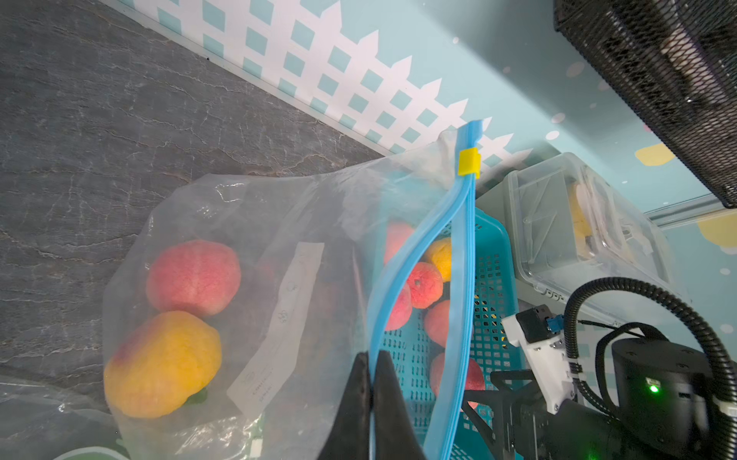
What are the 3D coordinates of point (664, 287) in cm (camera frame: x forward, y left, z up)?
(46.8, -53.2, -11.1)

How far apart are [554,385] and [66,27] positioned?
66.9cm

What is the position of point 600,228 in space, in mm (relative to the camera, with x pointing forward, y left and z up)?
(400, -354, -8)

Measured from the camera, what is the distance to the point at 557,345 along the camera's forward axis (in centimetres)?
26.7

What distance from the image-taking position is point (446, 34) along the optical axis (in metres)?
0.365

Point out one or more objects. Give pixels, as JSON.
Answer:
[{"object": "zip-top bag", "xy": [279, 222]}]

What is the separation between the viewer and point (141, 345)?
22.3 centimetres

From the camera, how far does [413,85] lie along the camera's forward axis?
43.3 centimetres

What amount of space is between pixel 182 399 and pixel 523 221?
1.747ft

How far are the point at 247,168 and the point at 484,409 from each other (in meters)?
0.426

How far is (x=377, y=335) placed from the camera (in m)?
0.087

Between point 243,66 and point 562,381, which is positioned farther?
point 243,66

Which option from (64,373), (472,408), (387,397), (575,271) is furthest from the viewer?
(575,271)

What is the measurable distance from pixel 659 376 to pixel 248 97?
0.536 m

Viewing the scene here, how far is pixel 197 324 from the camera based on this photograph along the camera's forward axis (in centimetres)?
25.3

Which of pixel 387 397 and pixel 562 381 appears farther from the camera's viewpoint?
pixel 562 381

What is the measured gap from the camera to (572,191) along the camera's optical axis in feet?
1.422

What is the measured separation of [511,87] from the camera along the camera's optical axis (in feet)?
1.378
